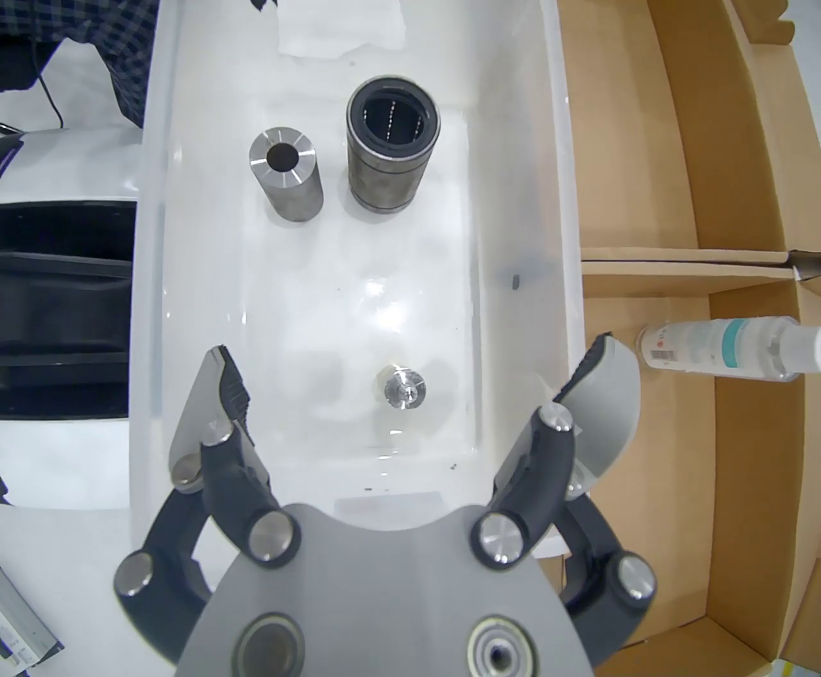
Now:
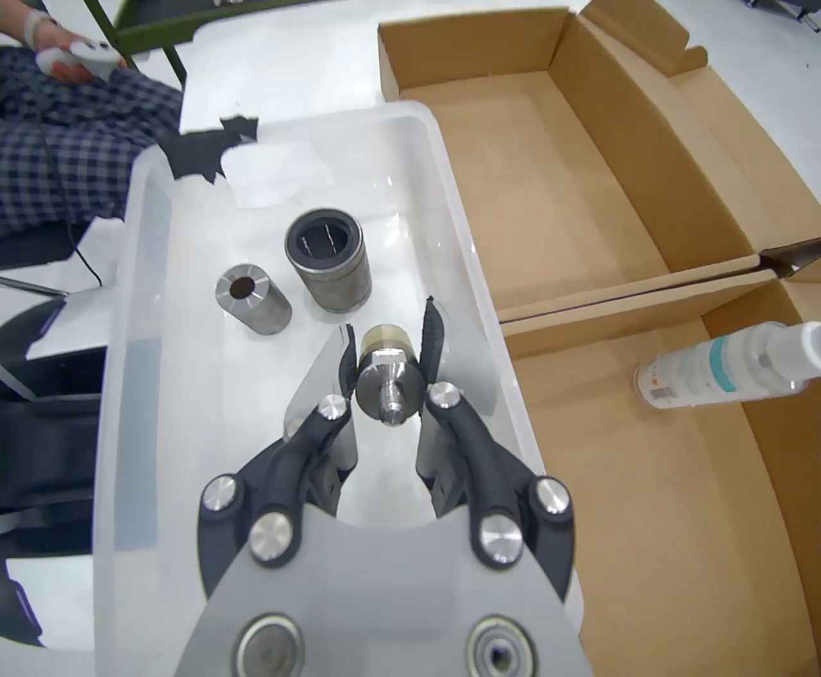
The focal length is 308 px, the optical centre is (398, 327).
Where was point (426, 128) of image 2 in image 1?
[543, 18]
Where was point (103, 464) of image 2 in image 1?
[140, 338]
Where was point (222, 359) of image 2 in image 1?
[240, 238]
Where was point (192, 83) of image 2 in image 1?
out of view
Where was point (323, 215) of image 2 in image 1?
[398, 87]
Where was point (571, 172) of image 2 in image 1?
[642, 114]
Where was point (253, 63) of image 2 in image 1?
out of view
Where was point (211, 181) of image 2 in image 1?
[259, 8]
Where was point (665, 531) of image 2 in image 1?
[625, 465]
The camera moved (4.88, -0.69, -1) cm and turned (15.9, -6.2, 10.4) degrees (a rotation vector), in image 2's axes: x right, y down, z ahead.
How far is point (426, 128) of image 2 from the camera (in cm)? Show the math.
Same point in image 1: (543, 18)
Lens distortion: too large to triangulate
Estimated depth ≈ 19.3 cm
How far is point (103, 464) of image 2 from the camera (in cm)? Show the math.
Same point in image 1: (140, 338)
Lens distortion: too large to triangulate
Estimated depth ≈ 13.1 cm
